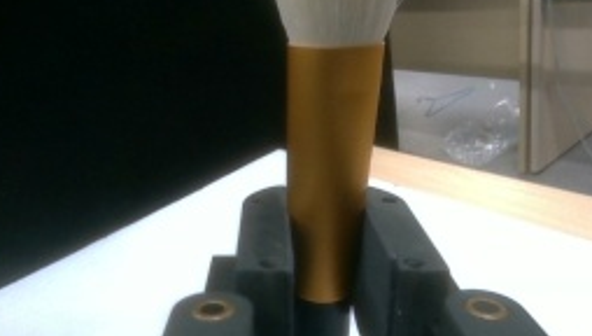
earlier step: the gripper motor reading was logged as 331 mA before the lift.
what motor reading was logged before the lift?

the logged reading was 331 mA.

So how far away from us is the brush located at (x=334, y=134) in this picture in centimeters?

about 8.7 centimetres

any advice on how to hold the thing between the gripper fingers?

keep a steady, gentle grip on the firm part and avoid squashing the soft bristles.

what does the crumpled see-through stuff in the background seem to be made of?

it looks like thin clear plastic.

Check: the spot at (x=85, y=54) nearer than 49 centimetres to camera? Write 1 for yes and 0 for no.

0

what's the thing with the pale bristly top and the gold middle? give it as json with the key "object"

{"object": "brush"}

